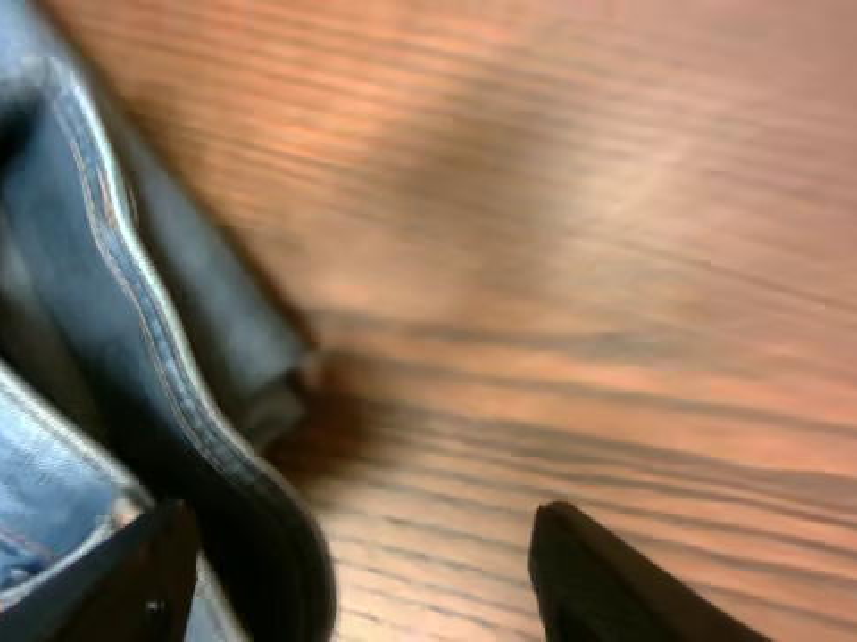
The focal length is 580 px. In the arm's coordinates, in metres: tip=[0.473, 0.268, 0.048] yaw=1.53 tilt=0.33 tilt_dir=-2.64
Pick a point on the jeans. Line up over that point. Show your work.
Jeans: at (40, 329)
Spot straight below the gripper: (399, 429)
Error right in the image ≈ -0.083 m
Error up in the image ≈ 0.027 m
Image right, in the arm's axes = (cos(yaw), sin(yaw)) = (cos(1.53), sin(1.53)) = (0.041, 0.999)
Image up, in the arm's axes = (-sin(yaw), cos(yaw)) = (-0.999, 0.041)
Move = error right × image right + error up × image up = -0.083 × (0.041, 0.999) + 0.027 × (-0.999, 0.041) = (-0.030, -0.082) m
New position = tip + move = (0.473, 0.268) + (-0.030, -0.082) = (0.443, 0.186) m
Length of the move = √((-0.030)² + (-0.082)²) = 0.087 m
Lined up before moving (within 0.02 m)? 0.087 ≥ 0.02, so no
